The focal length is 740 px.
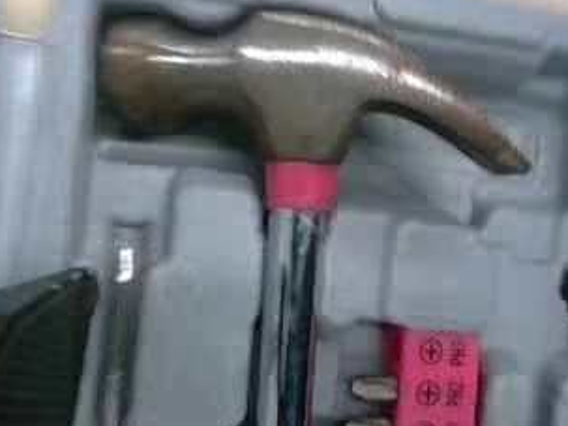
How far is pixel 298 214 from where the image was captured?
5.26 inches

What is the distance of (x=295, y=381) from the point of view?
0.131m

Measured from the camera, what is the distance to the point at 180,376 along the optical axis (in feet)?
0.433

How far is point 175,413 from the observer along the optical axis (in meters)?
0.132

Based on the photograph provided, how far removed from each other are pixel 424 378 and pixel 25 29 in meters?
0.102

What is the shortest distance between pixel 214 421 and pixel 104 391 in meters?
0.021

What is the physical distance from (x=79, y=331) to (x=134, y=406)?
0.037 metres

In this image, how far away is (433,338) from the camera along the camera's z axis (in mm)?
138

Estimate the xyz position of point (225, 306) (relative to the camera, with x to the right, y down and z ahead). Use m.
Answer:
(-0.011, 0.017, 0.134)

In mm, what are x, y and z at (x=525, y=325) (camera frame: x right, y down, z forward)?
(48, 23, 148)

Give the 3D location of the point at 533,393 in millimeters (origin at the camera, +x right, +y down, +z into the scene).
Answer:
(50, 36, 147)

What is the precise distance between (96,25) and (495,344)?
0.097 meters

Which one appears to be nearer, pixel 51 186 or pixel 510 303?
pixel 51 186

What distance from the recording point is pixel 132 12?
13.1cm

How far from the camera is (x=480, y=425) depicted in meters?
0.141

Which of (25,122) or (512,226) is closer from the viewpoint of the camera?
(25,122)

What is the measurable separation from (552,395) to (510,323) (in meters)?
0.017

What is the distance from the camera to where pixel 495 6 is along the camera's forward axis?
0.464 ft

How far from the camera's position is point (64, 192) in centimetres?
12.7

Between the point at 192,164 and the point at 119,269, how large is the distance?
0.077 feet

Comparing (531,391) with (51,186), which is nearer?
(51,186)
